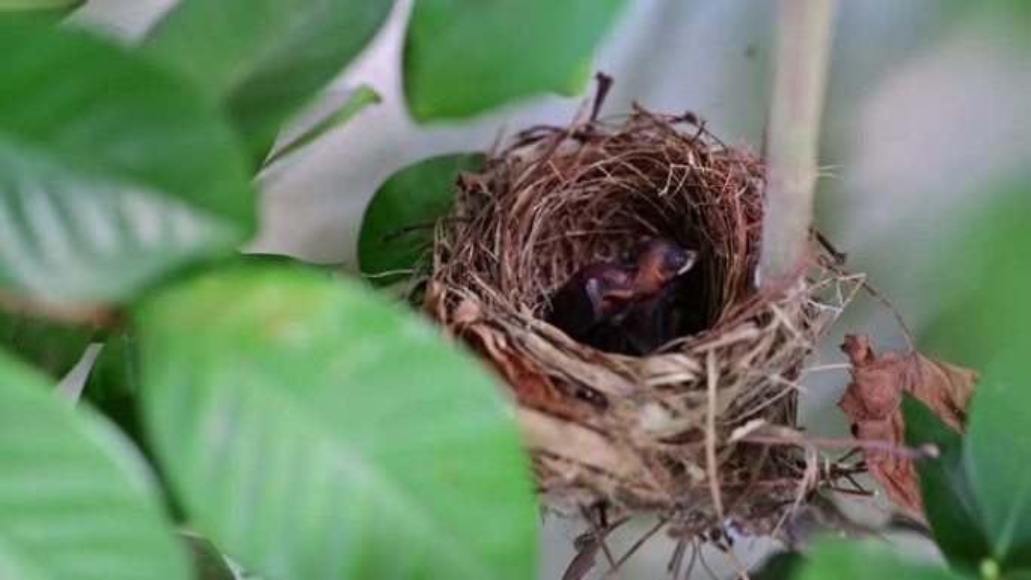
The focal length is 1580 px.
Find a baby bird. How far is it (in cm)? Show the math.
Pixel: (617, 296)
Endpoints: (562, 330), (689, 250)
Span in pixels = √((689 − 562)² + (330 − 250)²) = 150 px
Actual span ≈ 3.7 cm
Distance = focal length × actual span / span in pixels = 1580 × 3.7 / 150 = 39.0 cm
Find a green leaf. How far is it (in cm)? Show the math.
Pixel: (945, 488)
Endpoints: (914, 396), (972, 570)
Span in pixels = √((972 − 914)² + (570 − 396)²) = 183 px
Actual span ≈ 3.6 cm
Distance = focal length × actual span / span in pixels = 1580 × 3.6 / 183 = 31.1 cm
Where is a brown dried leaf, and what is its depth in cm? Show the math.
Pixel: (887, 407)
Endpoints: (896, 502), (900, 354)
Span in pixels = √((900 − 896)² + (502 − 354)²) = 148 px
Actual span ≈ 3.4 cm
Distance = focal length × actual span / span in pixels = 1580 × 3.4 / 148 = 36.3 cm
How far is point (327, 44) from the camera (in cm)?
27.6
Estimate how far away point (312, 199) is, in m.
0.41
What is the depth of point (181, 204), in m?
0.23
